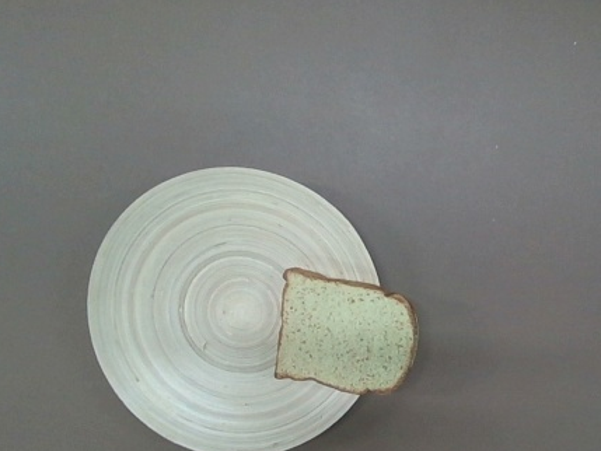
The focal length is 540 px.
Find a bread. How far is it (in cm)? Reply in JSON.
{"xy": [346, 331], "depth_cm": 54.0}
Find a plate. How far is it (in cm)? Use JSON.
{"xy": [185, 287], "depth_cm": 57.1}
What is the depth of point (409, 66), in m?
0.551
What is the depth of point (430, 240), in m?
0.577
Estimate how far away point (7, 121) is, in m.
0.555
